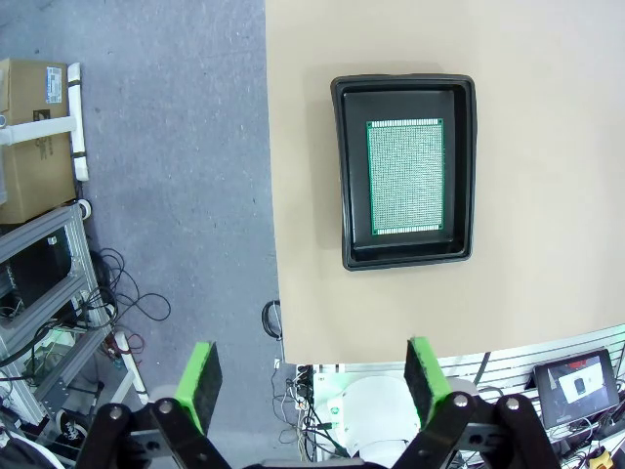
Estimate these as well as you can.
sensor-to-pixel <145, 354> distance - 1556 millimetres
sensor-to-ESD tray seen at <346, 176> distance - 321 millimetres
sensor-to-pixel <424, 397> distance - 110 millimetres
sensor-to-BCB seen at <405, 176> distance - 352 millimetres
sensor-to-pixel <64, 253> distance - 1141 millimetres
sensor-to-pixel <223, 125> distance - 1164 millimetres
